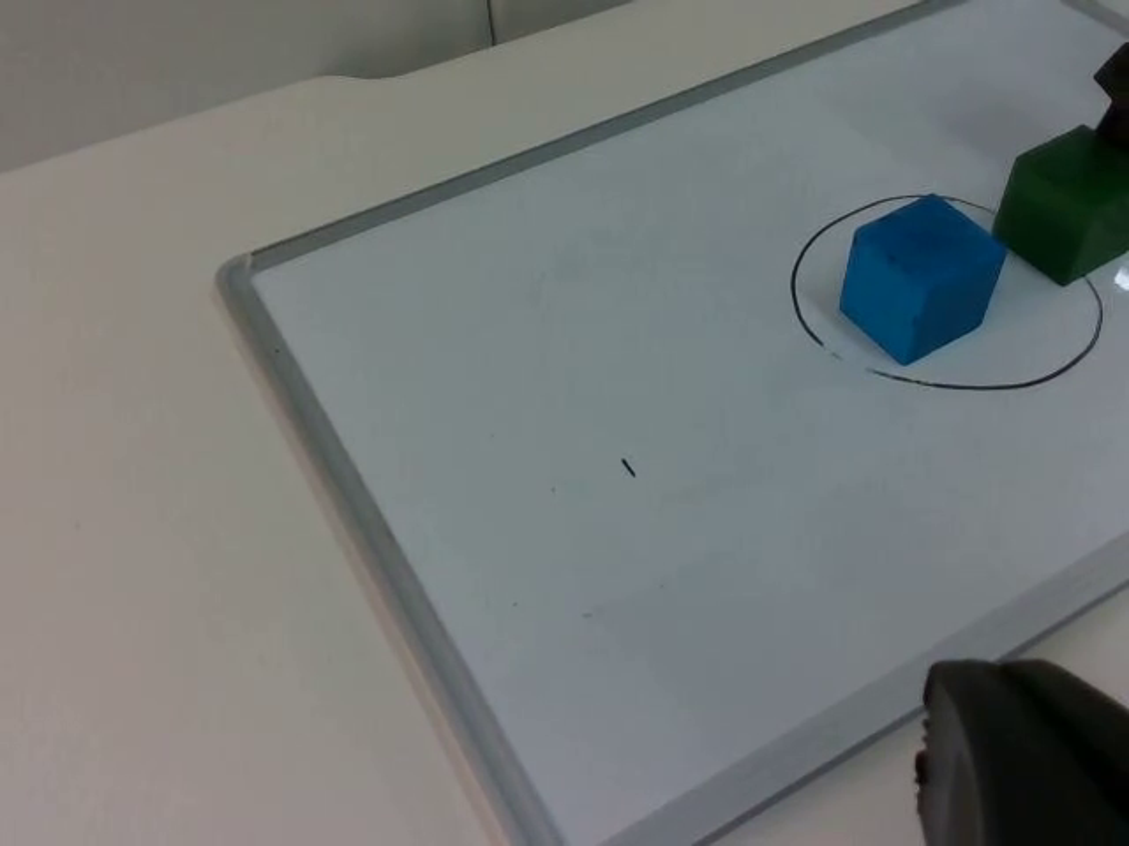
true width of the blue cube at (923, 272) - 3.0 inches
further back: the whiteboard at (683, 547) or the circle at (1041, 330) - the circle
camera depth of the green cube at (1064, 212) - 20.3 inches
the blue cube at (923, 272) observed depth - 19.0 inches
